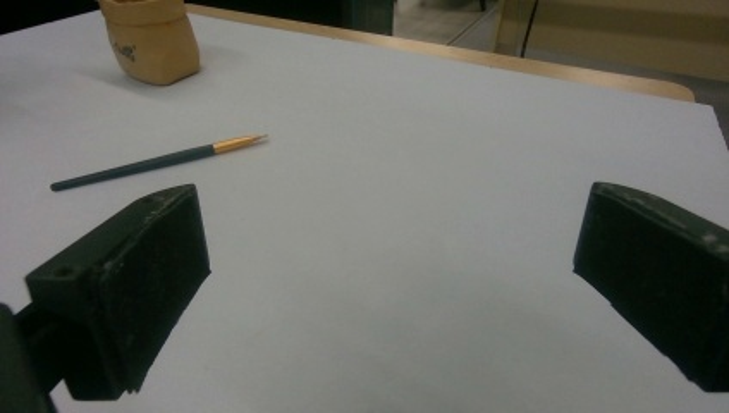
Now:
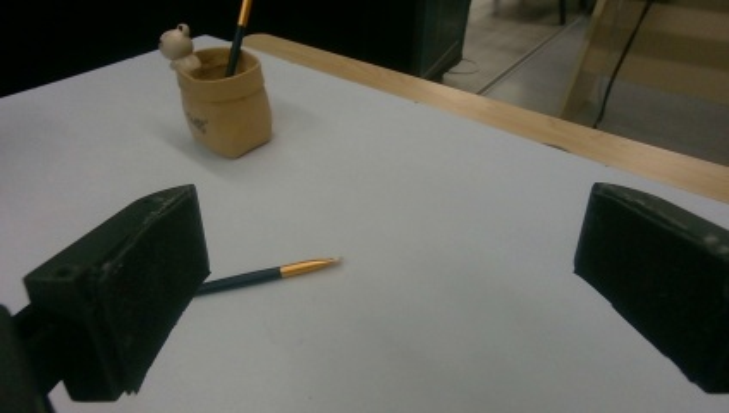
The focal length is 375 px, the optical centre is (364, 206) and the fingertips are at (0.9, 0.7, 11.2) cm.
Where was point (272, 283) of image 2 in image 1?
[206, 159]
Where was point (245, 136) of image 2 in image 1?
[173, 61]
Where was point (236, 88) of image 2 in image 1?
[159, 11]
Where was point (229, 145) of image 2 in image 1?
[158, 70]
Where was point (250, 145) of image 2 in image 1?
[179, 73]
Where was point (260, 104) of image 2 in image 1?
[185, 31]
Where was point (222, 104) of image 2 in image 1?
[147, 27]
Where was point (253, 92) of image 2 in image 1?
[177, 18]
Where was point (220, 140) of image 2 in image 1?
[149, 65]
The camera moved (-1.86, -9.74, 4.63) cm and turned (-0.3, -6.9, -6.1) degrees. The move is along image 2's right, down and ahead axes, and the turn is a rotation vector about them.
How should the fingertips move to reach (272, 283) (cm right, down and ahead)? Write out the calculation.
Same point in image 1: (206, 159)
Lens distortion: small
With the camera's turn undone = (206, 159) rotated by (0.3, 6.9, 6.1) degrees = (262, 145)
Disparity in y = 145 - 283 = -138 px
Pixels from centre = 145 - 206 = -61 px
Depth = (focal length * move down - pixels from centre * move ahead) / disparity = (375 * (-9.74) - (-61) * 4.63) / (-138) = (-3652.5 - (-282.43)) / (-138) = -3370.07 / (-138) = 24.4 cm
Right of the camera = (x - centre x) * depth / focal length = (272 - 364) * 24.4 / 375 = -6.0 cm
Down from the camera = (y - centre y) * depth / focal length = (283 - 206) * 24.4 / 375 = 5.0 cm
Offset = (right, down, depth) - fingertips = (-6.0, 5.0, 24.4) - (0.9, 0.7, 11.2) = (-6.9, 4.3, 13.2) cm
Between the fingers? no
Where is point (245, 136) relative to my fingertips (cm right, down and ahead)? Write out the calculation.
Same point in image 1: (173, 61)
Lens distortion: small
With the camera's turn undone = (173, 61) rotated by (0.3, 6.9, 6.1) degrees = (242, 50)
Disparity in y = 50 - 136 = -86 px
Pixels from centre = 50 - 206 = -156 px
Depth = (focal length * move down - pixels from centre * move ahead) / disparity = (375 * (-9.74) - (-156) * 4.63) / (-86) = (-3652.5 - (-722.28)) / (-86) = -2930.22 / (-86) = 34.1 cm
Right of the camera = (x - centre x) * depth / focal length = (245 - 364) * 34.1 / 375 = -10.8 cm
Down from the camera = (y - centre y) * depth / focal length = (136 - 206) * 34.1 / 375 = -6.4 cm
Offset = (right, down, depth) - fingertips = (-10.8, -6.4, 34.1) - (0.9, 0.7, 11.2) = (-11.7, -7.1, 22.9) cm
Between the fingers? no
